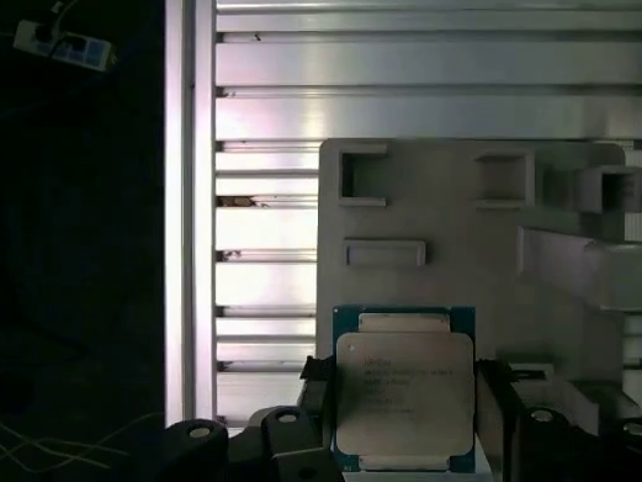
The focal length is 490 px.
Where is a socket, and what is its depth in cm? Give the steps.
Position in the image: (83, 51)
Opposite edges: (16, 33), (114, 60)
Size in the image = sqrt((114 - 16)^2 + (60 - 33)^2) = 102 px
Real size ≈ 24.1 cm
Distance from the camera = focal length * real size / size in the image = 490 * 24.1 / 102 = 115.8 cm
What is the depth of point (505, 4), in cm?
35.2
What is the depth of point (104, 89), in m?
1.159
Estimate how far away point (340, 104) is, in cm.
35.1
